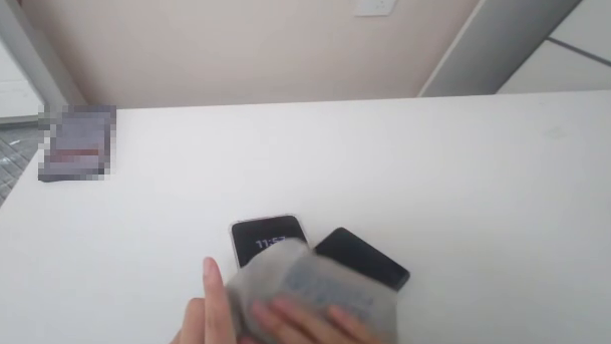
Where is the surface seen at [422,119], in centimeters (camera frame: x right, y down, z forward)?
(15.3, -9.8, 46.9)

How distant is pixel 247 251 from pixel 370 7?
76.2cm

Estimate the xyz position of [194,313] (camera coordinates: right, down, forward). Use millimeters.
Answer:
(-78, 126, 234)

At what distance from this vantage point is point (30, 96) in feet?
1.70

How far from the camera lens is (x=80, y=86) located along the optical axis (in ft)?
2.07

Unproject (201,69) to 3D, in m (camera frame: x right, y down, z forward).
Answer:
(-0.253, -0.333, 0.710)

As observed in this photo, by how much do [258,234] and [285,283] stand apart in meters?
0.06

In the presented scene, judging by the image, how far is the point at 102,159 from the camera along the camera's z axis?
35.4 cm

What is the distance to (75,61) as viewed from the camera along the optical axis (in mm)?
587

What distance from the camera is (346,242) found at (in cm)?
32.6

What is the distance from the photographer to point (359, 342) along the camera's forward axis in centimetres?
26.8

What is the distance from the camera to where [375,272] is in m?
0.31

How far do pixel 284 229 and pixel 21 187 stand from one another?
30.9 cm

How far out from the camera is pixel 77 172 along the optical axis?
1.103ft

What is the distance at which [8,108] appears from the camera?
52.2 cm

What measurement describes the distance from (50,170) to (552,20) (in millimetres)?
957
